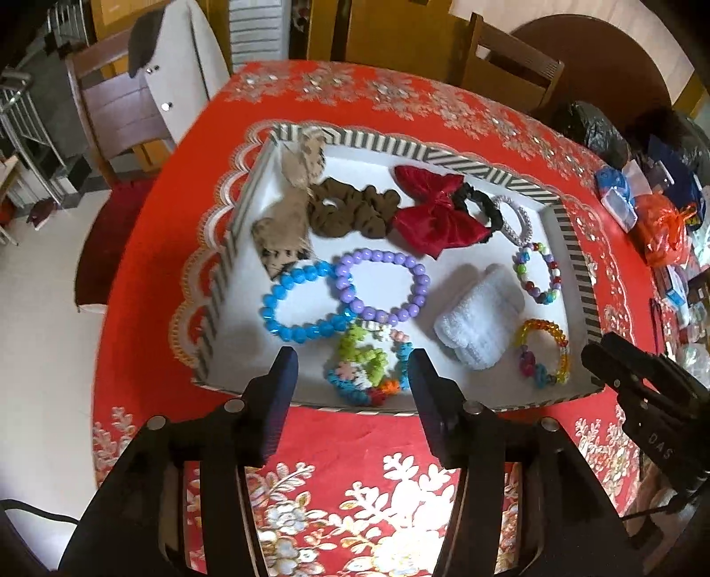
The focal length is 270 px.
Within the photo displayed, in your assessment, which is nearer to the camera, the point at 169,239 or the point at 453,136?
the point at 169,239

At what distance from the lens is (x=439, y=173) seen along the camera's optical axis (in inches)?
9.85

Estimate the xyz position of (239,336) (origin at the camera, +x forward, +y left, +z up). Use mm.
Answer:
(172, 75, -31)

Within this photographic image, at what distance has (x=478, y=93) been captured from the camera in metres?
0.635

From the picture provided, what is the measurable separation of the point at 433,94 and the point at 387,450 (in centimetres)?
49.6

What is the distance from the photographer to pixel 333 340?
0.594ft

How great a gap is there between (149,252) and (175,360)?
10.0cm

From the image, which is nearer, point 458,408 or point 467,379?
point 458,408

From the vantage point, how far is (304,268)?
194mm

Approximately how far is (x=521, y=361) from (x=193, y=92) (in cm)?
81.7

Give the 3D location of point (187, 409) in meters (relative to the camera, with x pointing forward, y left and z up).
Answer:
(0.149, 0.111, -0.081)

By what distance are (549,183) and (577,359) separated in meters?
0.279

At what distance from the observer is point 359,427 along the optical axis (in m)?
0.164

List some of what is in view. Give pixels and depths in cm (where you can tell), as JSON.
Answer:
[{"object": "striped-rim tray", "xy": [573, 249], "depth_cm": 22.7}, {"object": "brown scrunchie", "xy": [351, 213], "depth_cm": 20.5}, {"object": "tan bow", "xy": [289, 222], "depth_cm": 17.2}, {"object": "multicolour flower bracelet", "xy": [377, 364]}]

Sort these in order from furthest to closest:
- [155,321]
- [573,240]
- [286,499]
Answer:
[573,240], [155,321], [286,499]

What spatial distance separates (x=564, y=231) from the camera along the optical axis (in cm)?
23.9

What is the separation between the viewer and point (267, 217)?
206mm

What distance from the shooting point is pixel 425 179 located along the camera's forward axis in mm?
235
